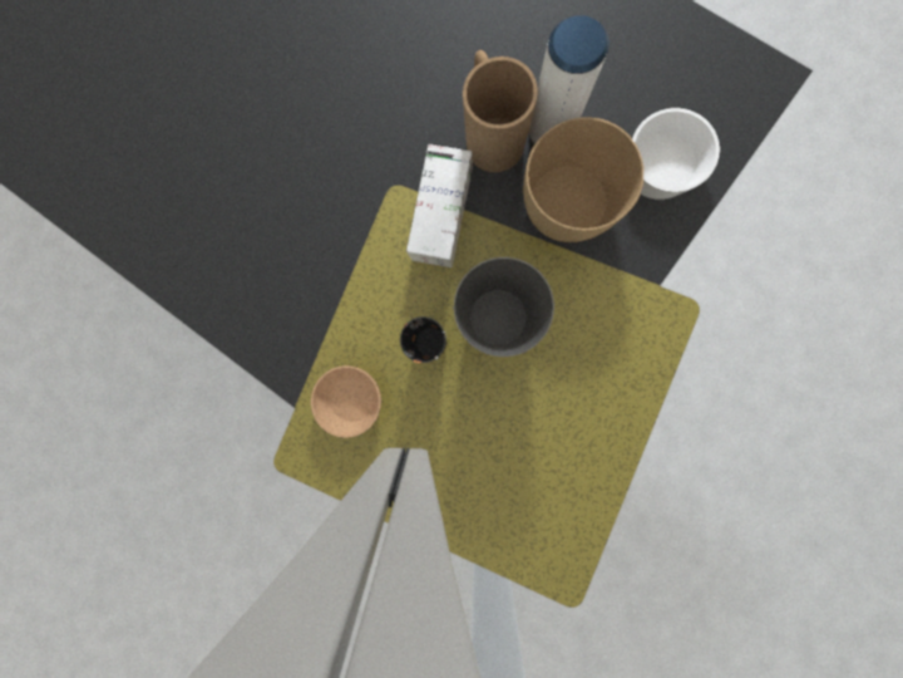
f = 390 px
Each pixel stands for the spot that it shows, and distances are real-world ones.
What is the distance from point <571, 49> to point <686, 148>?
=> 21 cm.
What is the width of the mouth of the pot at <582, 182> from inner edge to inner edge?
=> 11 cm.
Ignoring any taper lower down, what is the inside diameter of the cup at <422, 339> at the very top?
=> 5 cm.
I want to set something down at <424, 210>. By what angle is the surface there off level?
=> 0 degrees.
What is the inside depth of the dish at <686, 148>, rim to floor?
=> 3 cm.
